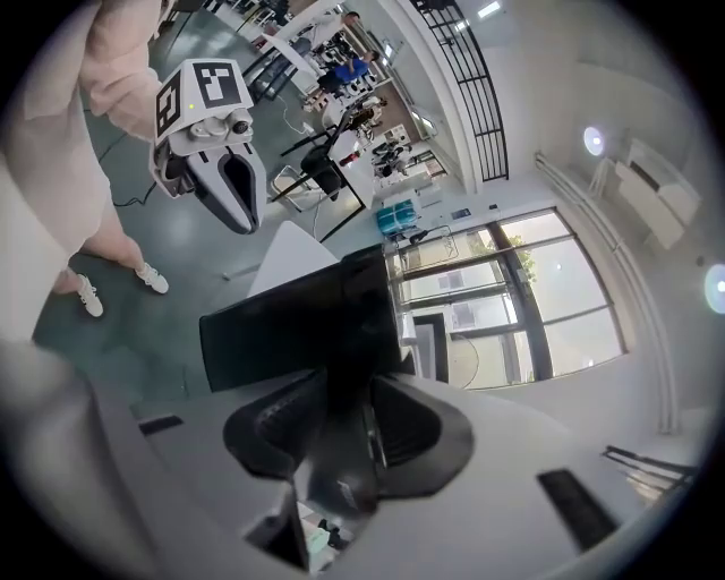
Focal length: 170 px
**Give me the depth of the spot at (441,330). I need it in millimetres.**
The spot at (441,330) lies at roughly 309 millimetres from the camera.

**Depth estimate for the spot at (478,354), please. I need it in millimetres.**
The spot at (478,354) appears at a camera distance of 2552 millimetres.

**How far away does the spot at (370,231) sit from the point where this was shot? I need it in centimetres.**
The spot at (370,231) is at a depth of 354.8 centimetres.

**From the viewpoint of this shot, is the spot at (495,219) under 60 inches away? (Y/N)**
N

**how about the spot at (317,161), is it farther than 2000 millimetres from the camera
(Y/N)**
N

